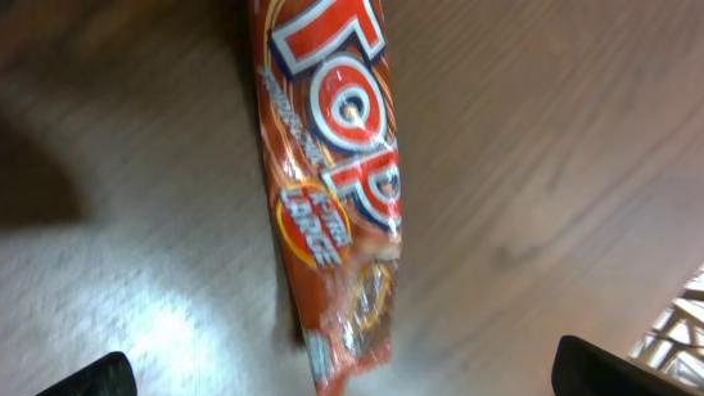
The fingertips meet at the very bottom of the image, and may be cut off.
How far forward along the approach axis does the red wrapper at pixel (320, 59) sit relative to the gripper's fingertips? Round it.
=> Ignoring sideways offset, the red wrapper at pixel (320, 59) is ahead of the fingertips along the tool axis by 0.06 meters.
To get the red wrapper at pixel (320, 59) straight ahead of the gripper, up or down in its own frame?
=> In the gripper frame, pointing straight at the red wrapper at pixel (320, 59) requires the gripper to move up.
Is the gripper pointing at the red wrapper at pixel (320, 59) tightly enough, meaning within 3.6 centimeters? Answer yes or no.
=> no
